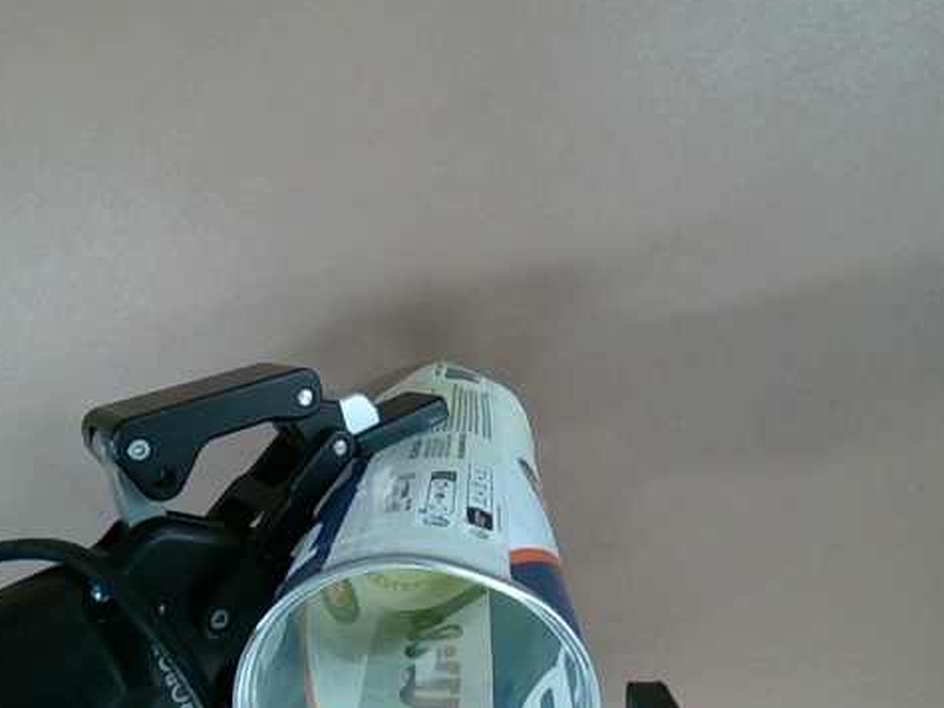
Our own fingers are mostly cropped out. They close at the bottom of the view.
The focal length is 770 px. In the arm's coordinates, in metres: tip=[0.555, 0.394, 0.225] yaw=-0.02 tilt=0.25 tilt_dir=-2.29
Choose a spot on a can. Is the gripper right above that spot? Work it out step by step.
Can: at (418, 705)
Going straight down, the gripper lands at: (498, 404)
Offset right in the image: about -0.008 m
Offset up in the image: about -0.045 m
Image right, in the arm's axes = (cos(yaw), sin(yaw)) = (cos(-0.02), sin(-0.02)) = (1.000, -0.020)
Image up, in the arm's axes = (-sin(yaw), cos(yaw)) = (0.020, 1.000)
Move = offset right * image right + offset up * image up = -0.008 * (1.000, -0.020) + (-0.045) * (0.020, 1.000) = (-0.009, -0.045) m
Goal = tip + move = (0.555, 0.394) + (-0.009, -0.045) = (0.546, 0.349) m
Length of the move = sqrt((-0.009)^2 + (-0.045)^2) = 0.046 m
Lined up (within 0.02 m)? 0.046 >= 0.02, so no
